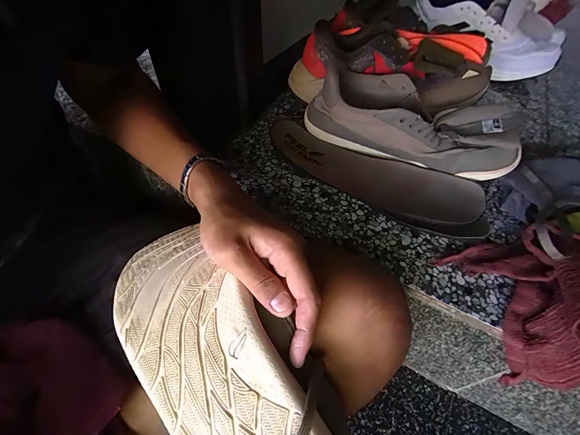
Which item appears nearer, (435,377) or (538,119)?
(435,377)

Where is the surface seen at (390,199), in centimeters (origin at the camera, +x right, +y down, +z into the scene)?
(14.9, -2.7, 43.5)

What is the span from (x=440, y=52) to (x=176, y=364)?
0.511m

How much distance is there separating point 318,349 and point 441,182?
274mm

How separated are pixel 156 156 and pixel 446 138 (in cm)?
34.1

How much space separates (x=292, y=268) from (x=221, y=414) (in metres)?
0.105

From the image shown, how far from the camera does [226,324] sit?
215mm

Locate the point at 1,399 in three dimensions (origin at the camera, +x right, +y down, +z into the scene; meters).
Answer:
(-0.243, 0.153, 0.246)

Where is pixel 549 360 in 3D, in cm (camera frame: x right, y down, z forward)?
(22.4, 12.4, 25.3)

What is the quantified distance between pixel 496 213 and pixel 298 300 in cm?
29.3

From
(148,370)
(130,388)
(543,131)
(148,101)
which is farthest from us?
(543,131)

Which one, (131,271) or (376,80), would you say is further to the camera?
(376,80)

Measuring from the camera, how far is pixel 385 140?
1.232 feet

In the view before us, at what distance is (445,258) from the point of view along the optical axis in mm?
312

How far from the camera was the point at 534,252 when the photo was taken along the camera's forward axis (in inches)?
11.45

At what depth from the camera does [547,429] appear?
0.338 meters

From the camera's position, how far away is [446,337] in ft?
1.036

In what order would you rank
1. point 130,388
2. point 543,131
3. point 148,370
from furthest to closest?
point 543,131
point 130,388
point 148,370

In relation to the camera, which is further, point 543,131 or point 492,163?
point 543,131

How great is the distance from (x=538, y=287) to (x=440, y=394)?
0.208 metres

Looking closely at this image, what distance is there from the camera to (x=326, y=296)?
230mm

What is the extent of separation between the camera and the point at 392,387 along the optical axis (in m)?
0.391

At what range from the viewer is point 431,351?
352mm
